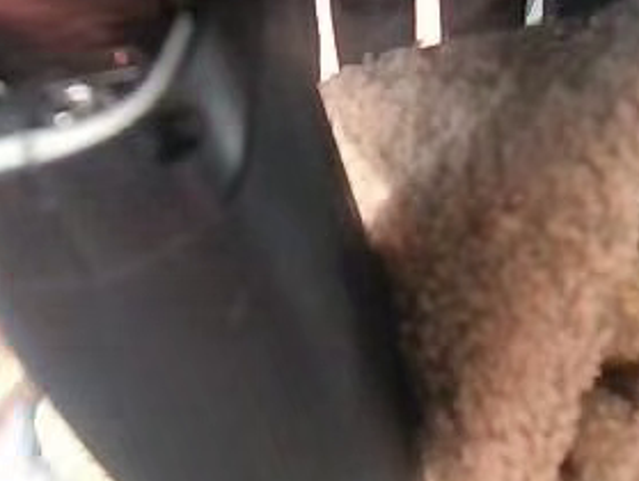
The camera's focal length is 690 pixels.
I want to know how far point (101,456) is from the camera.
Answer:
About 3.1 inches
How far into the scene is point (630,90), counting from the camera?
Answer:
About 2.6 inches
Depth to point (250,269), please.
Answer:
About 2.5 inches
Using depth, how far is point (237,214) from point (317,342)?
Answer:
About 0.7 inches
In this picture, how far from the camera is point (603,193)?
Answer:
About 2.7 inches
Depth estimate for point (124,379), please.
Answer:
About 2.8 inches
